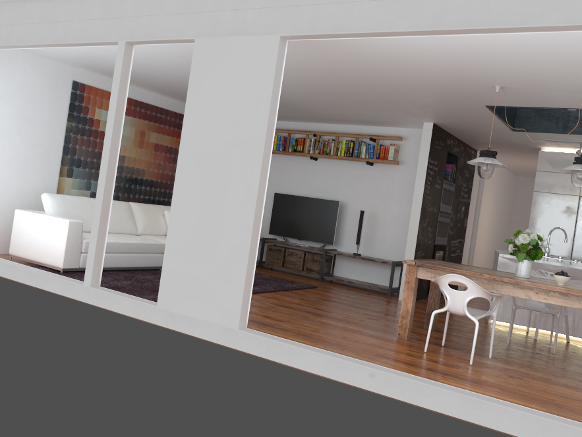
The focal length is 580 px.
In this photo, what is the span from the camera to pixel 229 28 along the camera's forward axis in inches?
176

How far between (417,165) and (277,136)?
2.47 m

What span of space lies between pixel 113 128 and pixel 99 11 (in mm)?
1170

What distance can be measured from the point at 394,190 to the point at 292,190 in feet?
5.93

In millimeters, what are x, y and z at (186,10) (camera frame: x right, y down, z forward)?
(-841, -1682, 4696)

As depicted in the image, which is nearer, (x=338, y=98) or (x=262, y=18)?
(x=262, y=18)

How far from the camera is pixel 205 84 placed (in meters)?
4.42

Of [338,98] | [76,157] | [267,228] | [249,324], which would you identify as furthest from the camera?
[267,228]

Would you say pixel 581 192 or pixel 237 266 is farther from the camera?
pixel 581 192

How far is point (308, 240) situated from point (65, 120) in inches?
158

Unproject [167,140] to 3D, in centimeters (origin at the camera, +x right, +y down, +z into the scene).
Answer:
(-198, -124, 932)

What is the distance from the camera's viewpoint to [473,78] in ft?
17.7

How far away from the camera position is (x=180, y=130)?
31.3 feet

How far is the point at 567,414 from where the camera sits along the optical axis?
379 centimetres

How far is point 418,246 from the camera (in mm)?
8152

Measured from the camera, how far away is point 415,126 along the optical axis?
338 inches

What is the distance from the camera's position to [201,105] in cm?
443

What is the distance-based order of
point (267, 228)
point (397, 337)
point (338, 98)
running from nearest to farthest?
point (397, 337), point (338, 98), point (267, 228)

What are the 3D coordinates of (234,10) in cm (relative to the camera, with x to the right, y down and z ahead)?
(-43, -159, 445)

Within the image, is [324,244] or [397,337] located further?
[324,244]

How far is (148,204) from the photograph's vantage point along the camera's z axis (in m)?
8.27

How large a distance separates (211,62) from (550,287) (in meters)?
3.27

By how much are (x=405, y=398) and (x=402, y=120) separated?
5320mm
